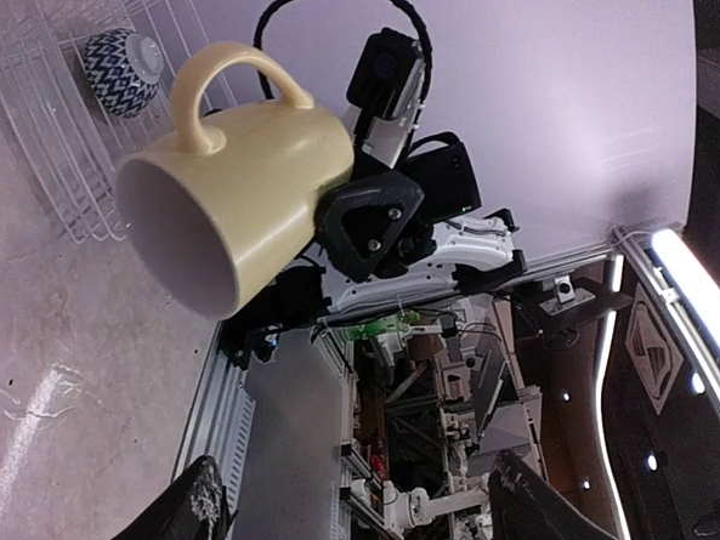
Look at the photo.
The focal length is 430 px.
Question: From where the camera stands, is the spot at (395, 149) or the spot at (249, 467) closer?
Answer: the spot at (395, 149)

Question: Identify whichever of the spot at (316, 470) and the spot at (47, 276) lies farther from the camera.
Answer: the spot at (316, 470)

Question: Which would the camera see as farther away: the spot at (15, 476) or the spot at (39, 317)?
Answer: the spot at (39, 317)

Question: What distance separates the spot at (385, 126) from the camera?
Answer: 26.1 cm

